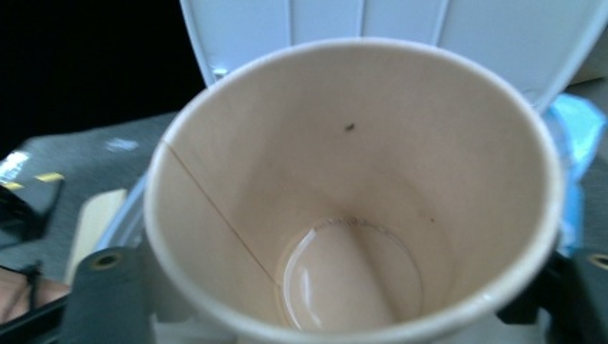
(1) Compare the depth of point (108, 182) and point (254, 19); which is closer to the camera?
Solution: Point (254, 19).
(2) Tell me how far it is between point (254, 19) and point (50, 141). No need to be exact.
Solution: 6 feet.
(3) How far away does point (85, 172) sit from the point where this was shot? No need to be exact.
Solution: 5 feet.
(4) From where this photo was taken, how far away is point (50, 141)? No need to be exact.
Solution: 5 feet.
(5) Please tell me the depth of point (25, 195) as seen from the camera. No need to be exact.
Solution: 4 feet.
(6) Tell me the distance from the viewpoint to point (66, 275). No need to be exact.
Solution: 4 feet.
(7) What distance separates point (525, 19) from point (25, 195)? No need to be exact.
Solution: 6 feet.
